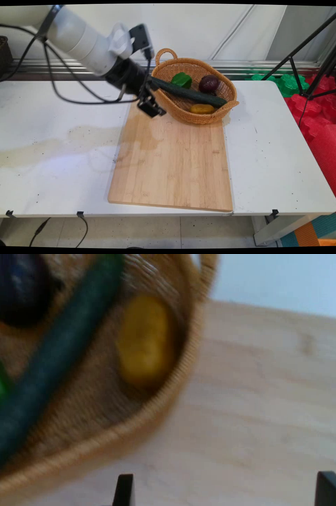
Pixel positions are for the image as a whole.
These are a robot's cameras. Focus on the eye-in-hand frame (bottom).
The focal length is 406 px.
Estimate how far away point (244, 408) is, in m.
0.382
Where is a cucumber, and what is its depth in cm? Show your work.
Location: (32, 395)
Endpoints: (15, 386), (45, 407)
Span in the image = √((45 - 15)² + (407 - 386)²) = 37 px
Actual span ≈ 3.2 cm
Distance from the camera = focal length · actual span / span in the image = 406 · 3.2 / 37 = 35.1 cm
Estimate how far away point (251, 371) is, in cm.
39.3
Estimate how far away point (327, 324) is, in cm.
39.5
